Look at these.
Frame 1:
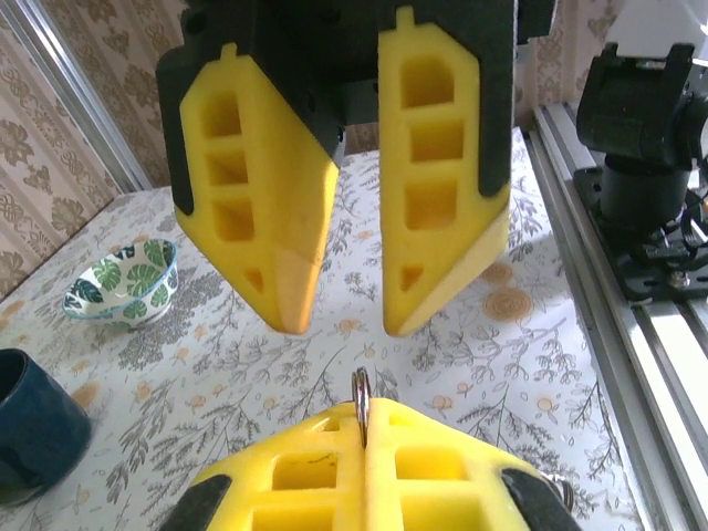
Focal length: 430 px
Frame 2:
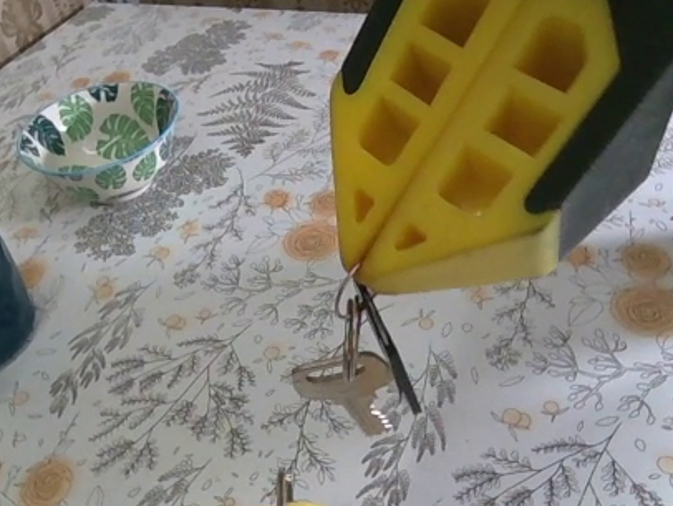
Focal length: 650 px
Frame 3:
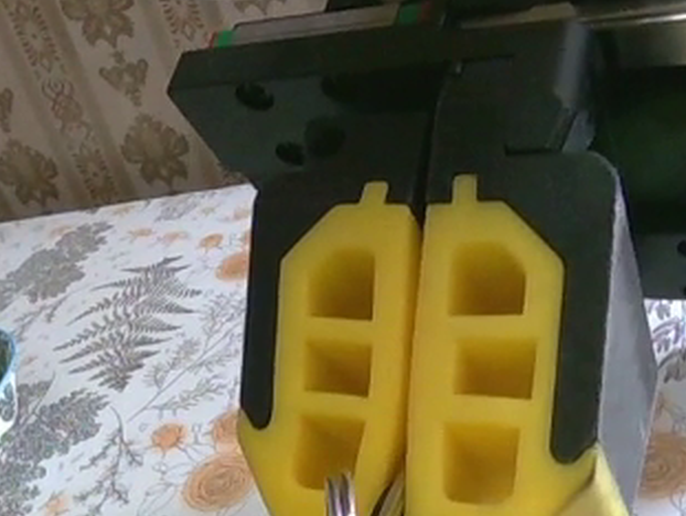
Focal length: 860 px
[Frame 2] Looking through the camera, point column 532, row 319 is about 37 centimeters away.
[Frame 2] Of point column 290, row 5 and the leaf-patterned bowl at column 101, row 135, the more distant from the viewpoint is point column 290, row 5.
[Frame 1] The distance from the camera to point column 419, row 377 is 32 centimeters.
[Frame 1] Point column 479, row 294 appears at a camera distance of 37 centimeters.
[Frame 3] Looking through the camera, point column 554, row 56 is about 12 centimeters away.
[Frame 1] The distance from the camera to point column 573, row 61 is 59 centimeters.
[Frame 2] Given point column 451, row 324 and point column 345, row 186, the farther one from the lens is point column 451, row 324.
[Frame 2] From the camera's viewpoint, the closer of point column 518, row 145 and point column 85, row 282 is point column 518, row 145.
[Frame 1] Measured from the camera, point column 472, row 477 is 6 centimeters away.
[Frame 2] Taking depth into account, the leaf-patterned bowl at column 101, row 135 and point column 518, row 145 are 46 centimeters apart.
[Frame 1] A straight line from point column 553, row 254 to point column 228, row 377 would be 31 centimeters long.
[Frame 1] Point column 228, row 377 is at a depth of 37 centimeters.
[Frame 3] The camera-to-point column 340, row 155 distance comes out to 13 centimeters.
